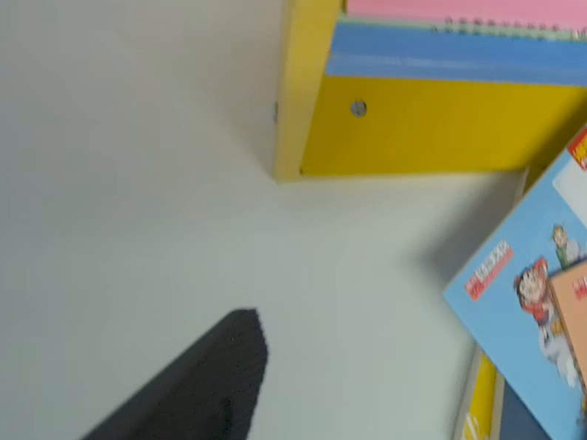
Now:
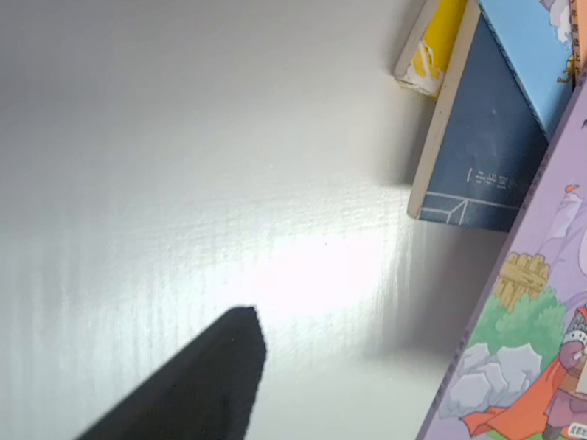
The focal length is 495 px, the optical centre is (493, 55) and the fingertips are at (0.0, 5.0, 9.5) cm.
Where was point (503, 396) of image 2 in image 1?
out of view
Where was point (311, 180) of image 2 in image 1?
out of view
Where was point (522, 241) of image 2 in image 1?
out of view
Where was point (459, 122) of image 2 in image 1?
out of view
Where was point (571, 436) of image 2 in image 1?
out of view
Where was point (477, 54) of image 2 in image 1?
[508, 416]
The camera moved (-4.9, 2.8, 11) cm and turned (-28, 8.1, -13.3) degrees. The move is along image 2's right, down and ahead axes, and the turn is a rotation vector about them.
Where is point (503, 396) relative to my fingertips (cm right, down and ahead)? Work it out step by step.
Same point in image 1: out of view, so can't triangulate
Depth by eye: about 18.6 cm
Right of the camera: about 0.4 cm
Down from the camera: about 12.1 cm
Offset = (right, down, depth) - fingertips = (0.4, 12.1, 18.6) - (0.0, 5.0, 9.5) = (0.4, 7.1, 9.1) cm
Is that point where the fingertips would close? no
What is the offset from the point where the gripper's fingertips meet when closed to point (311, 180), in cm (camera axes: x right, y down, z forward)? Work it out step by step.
Same point in image 1: out of view, so can't triangulate
Depth by eye: about 17.0 cm
Right of the camera: about -6.3 cm
Down from the camera: about 4.0 cm
Offset = (right, down, depth) - fingertips = (-6.3, 4.0, 17.0) - (0.0, 5.0, 9.5) = (-6.3, -1.0, 7.5) cm
Is that point where the fingertips would close? no
